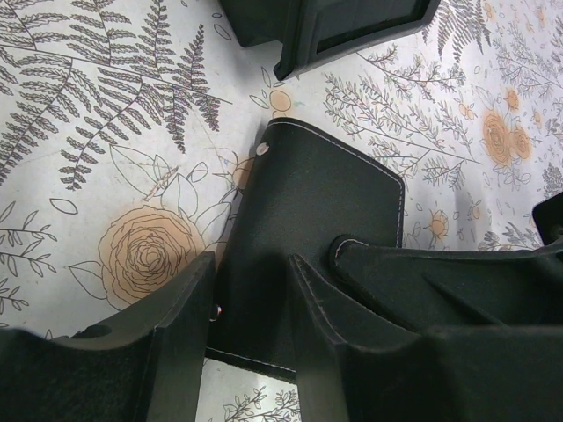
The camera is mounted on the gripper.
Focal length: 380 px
From the lens, pixel (368, 227) is about 17.6 cm away.
Between pixel (515, 151) and pixel (192, 328), the lens is nearest to pixel (192, 328).
In this photo, of pixel (421, 88) and pixel (514, 346), the more distant one is pixel (421, 88).
Pixel (350, 32) appears at a camera distance of 17.2 cm.
Measured from the camera, pixel (50, 194) is 12.1 cm away.
